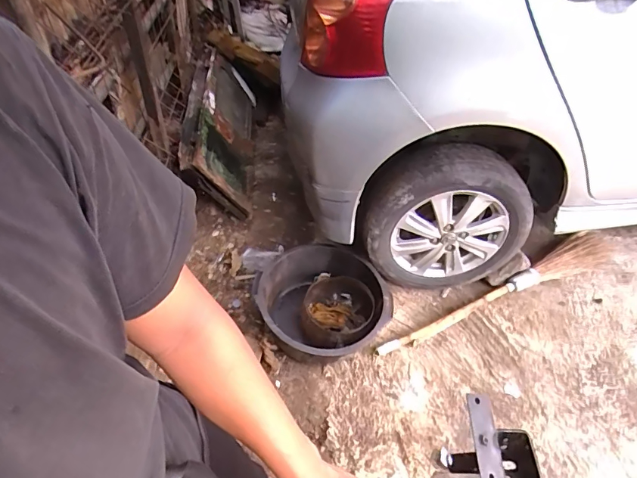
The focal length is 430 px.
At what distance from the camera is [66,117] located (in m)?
0.237

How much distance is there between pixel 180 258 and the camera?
1.183 ft

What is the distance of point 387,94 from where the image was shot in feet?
3.586

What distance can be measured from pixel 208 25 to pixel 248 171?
1078mm

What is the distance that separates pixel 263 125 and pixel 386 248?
3.672ft

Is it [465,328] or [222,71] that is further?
[222,71]

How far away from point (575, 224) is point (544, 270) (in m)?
0.252

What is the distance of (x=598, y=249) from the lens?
1.632 metres

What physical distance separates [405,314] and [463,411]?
14.61 inches

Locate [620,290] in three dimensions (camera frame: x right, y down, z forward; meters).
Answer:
(1.119, 0.192, 1.579)

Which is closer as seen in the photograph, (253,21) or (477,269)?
(477,269)

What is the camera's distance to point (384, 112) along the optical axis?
1125 mm

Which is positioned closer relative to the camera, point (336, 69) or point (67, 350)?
point (67, 350)

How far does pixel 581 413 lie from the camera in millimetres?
1305

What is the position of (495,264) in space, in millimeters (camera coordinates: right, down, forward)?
(634, 91, 1524)

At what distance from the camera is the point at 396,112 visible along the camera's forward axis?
1115mm

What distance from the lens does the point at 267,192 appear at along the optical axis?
6.273 ft

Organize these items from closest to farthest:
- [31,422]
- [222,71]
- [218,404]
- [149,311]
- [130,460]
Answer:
[31,422] < [130,460] < [149,311] < [218,404] < [222,71]

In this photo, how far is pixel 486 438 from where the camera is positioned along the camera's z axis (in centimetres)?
51.4

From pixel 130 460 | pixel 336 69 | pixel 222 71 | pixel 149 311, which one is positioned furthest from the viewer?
pixel 222 71

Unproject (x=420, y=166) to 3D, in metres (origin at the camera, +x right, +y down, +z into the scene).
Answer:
(0.305, -0.217, 1.278)

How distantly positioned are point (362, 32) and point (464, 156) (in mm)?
476

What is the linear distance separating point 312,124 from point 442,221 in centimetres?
52.6
